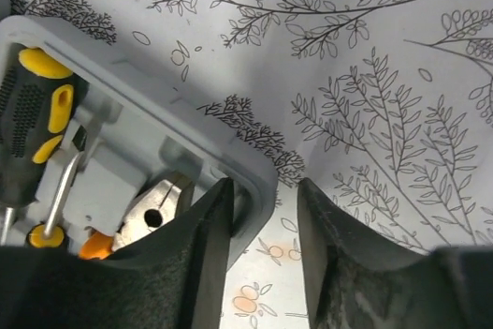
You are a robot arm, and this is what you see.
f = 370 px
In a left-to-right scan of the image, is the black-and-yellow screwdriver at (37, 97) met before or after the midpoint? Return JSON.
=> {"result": "before"}
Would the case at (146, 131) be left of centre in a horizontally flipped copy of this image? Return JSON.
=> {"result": "no"}
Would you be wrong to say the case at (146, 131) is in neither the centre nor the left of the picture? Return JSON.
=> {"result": "yes"}
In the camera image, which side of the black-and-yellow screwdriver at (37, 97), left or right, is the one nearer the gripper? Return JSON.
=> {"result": "right"}
